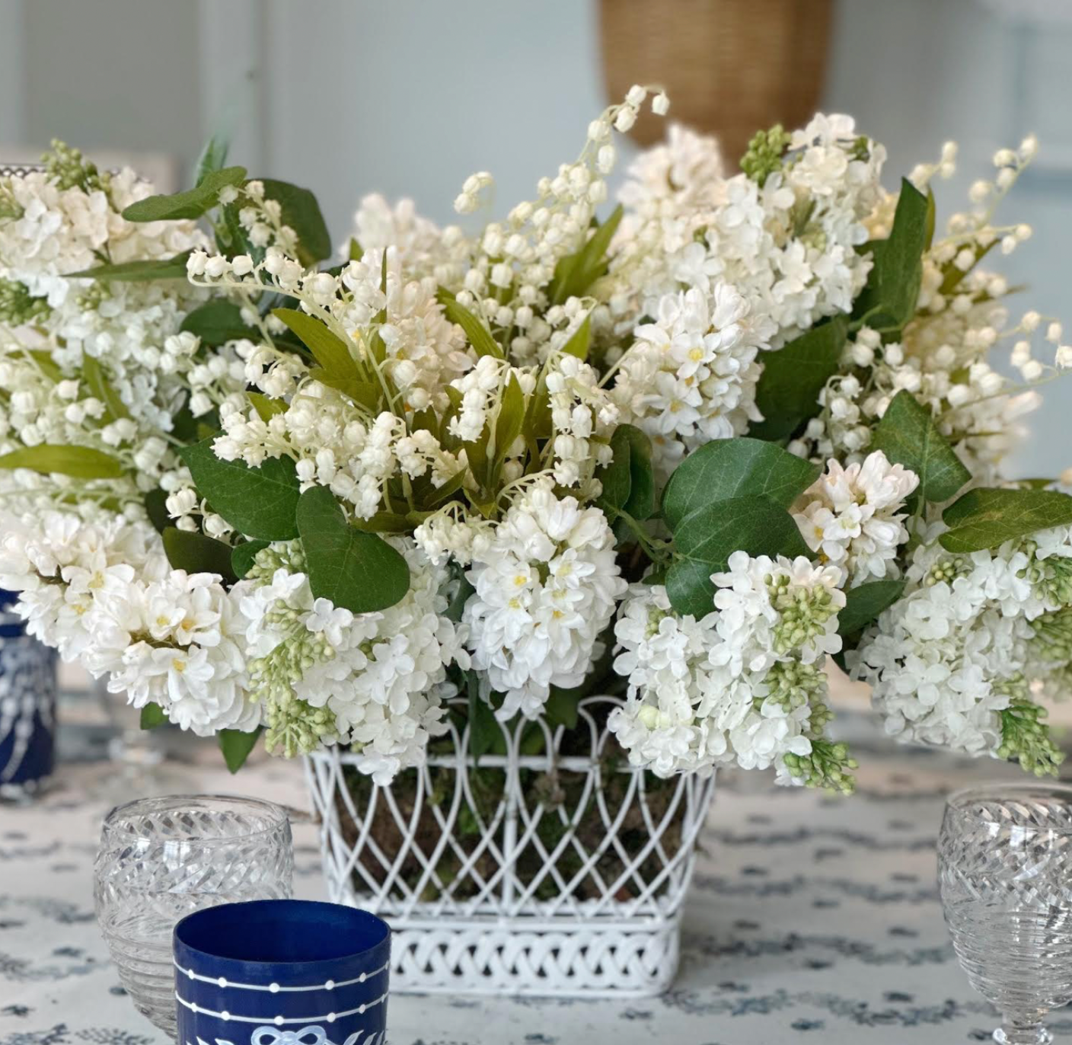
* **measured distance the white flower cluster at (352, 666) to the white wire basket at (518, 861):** 0.200 m
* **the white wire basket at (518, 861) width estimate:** 0.185 m
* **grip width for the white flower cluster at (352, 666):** 0.093 m
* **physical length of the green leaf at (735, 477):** 0.070 m
